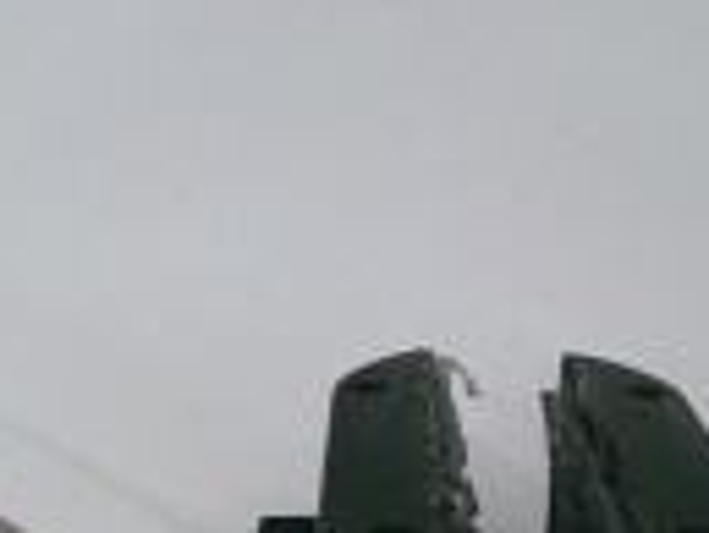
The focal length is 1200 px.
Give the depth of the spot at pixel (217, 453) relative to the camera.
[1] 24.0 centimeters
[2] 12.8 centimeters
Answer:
2
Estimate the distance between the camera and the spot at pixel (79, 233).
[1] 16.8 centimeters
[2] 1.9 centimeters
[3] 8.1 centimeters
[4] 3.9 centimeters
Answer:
1
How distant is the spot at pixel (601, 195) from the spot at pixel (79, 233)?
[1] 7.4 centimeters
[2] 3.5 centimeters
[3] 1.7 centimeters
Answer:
1
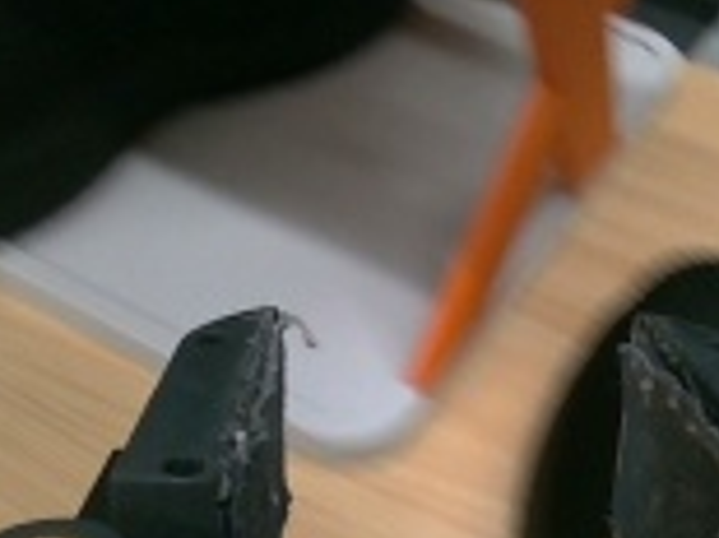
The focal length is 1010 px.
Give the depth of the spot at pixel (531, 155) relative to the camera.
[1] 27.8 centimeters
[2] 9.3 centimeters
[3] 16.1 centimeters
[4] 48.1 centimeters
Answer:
1
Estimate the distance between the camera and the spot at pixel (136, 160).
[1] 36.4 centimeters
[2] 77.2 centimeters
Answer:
1
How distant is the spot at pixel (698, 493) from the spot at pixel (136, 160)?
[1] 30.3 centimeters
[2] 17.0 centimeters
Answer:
1
